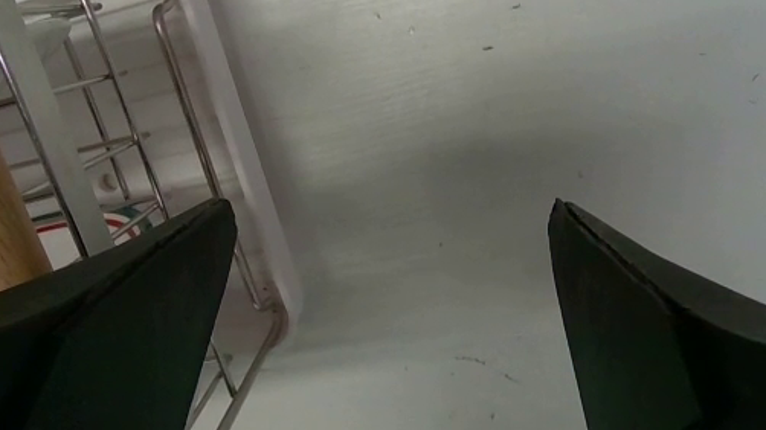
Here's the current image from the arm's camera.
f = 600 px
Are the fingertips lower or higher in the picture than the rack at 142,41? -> lower
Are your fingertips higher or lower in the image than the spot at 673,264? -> higher
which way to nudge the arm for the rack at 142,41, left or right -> left
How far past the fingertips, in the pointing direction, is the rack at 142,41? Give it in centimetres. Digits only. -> 12.5
